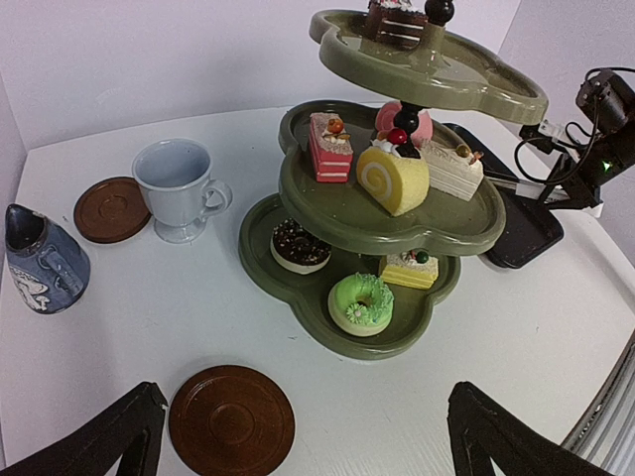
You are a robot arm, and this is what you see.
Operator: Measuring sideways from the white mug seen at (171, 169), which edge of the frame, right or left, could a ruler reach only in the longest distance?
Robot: Right
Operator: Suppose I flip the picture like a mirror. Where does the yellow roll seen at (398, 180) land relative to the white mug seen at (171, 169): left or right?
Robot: Left
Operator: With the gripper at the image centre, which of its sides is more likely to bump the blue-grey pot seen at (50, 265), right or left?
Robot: Left
